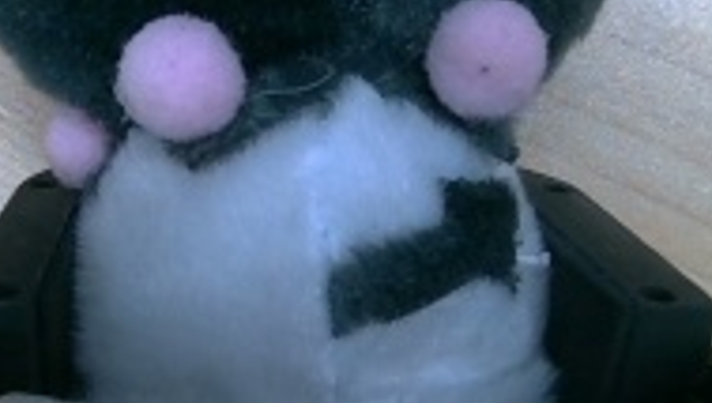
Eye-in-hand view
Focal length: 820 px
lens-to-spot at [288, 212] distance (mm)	65
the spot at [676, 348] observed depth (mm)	76
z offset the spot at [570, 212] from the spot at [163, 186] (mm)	20
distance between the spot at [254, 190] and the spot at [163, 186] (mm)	9
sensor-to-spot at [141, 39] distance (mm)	63
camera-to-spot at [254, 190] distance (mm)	66
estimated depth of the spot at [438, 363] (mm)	71
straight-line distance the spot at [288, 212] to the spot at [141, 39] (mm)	18
